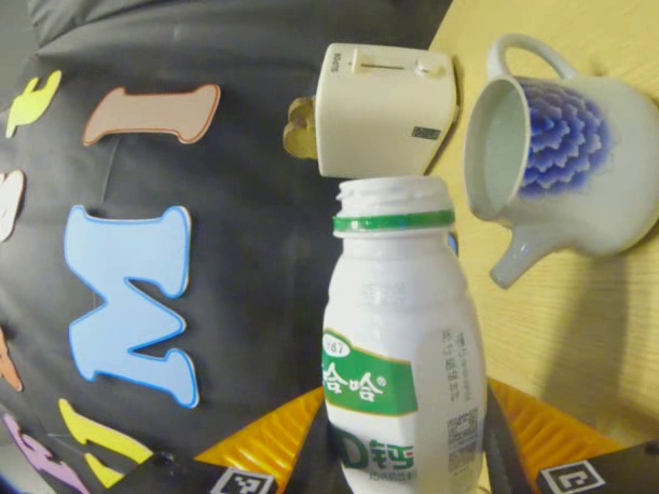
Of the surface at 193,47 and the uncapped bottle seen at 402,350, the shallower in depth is the uncapped bottle seen at 402,350.
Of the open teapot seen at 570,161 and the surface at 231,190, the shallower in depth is the open teapot seen at 570,161.
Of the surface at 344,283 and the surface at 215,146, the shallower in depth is the surface at 344,283.
